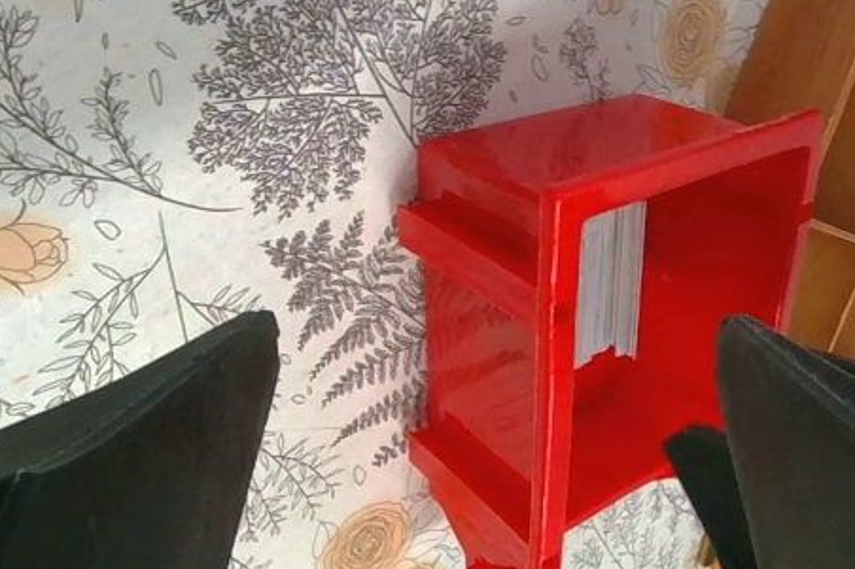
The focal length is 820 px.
Please say distance from gripper finger tip until the wooden tray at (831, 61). A rough figure will do.
24 centimeters
